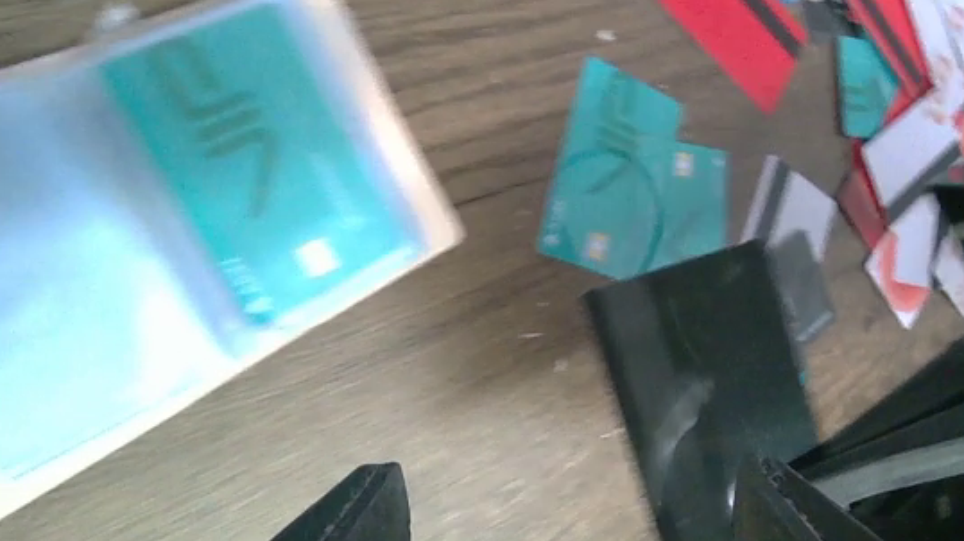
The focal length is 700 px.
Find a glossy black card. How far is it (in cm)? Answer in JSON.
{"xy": [694, 337], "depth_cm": 19.4}
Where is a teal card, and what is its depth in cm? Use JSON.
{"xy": [292, 208], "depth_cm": 21.6}
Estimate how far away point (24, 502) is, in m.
0.185
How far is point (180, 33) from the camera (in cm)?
20.3
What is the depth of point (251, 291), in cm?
21.1
